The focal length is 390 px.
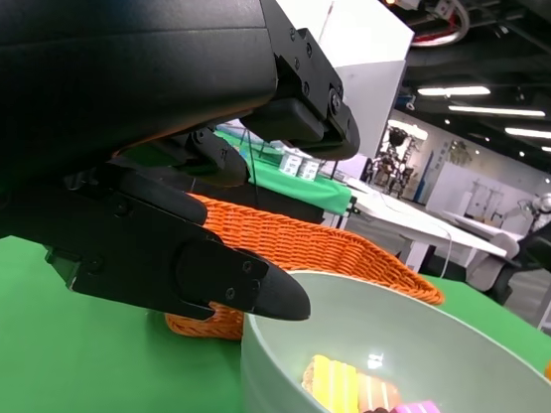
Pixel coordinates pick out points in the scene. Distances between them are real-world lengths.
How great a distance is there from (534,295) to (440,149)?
2963mm

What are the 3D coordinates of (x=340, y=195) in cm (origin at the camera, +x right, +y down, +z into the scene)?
(17.9, -3.2, 107.5)

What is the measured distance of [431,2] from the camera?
453.9cm

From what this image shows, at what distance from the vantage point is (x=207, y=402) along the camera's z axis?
27.1 cm

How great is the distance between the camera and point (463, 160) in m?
5.663

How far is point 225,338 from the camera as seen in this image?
13.89 inches

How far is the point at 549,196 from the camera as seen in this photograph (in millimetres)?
2160

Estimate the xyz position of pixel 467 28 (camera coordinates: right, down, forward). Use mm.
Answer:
(2397, -2231, 4719)

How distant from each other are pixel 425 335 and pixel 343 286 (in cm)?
7.9

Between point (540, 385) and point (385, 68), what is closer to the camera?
point (540, 385)

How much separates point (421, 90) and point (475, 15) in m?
1.205

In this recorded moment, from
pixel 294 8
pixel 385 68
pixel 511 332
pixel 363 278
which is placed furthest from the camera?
pixel 294 8

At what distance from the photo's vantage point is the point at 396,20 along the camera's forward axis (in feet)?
7.743

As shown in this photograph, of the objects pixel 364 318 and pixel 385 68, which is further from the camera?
pixel 385 68

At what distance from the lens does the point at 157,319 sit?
0.347 meters

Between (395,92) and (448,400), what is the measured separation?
4.086 ft

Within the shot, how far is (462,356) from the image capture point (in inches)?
11.60

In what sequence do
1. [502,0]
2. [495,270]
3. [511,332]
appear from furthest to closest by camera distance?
[502,0], [495,270], [511,332]

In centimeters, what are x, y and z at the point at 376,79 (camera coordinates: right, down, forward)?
(38.6, -48.3, 146.1)

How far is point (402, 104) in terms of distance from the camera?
564.6cm

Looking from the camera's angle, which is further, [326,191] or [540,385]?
[326,191]

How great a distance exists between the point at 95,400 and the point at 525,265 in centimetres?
192.8

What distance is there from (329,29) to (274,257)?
6.484 feet
